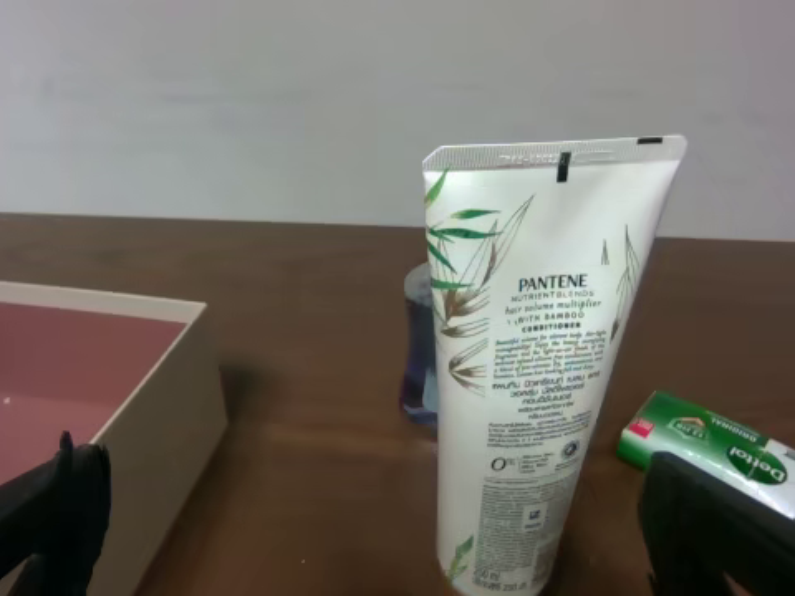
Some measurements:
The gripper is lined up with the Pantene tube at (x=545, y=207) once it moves 4.8 cm to the right and 3.1 cm up.
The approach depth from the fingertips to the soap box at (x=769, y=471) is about 14.1 cm.
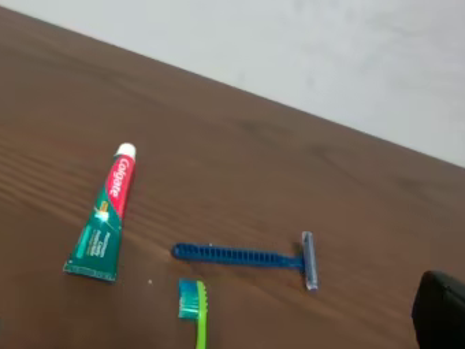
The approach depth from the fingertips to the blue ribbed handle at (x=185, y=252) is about 18.9 cm.
